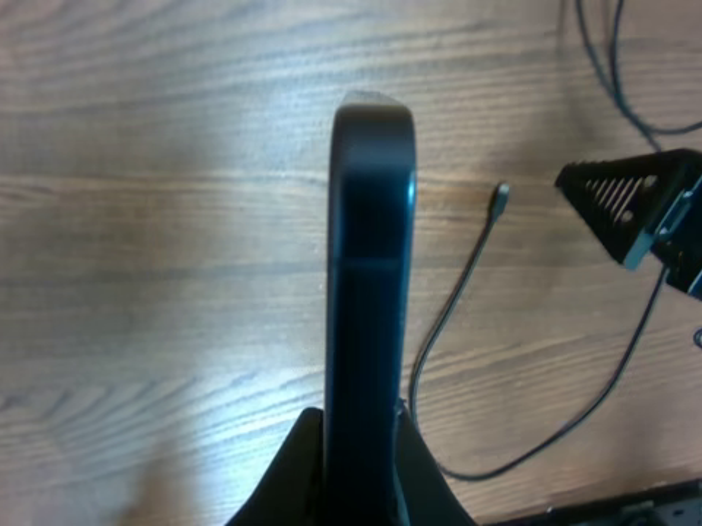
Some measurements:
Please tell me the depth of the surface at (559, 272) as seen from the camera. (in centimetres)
Close to 46.1 cm.
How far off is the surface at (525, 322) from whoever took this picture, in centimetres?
46.2 cm from the camera.
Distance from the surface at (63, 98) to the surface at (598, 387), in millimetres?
Best guess: 553 mm.
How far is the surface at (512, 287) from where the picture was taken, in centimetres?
44.8 cm or so.
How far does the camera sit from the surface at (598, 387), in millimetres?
509 mm, roughly.
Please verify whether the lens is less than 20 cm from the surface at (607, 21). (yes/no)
No.
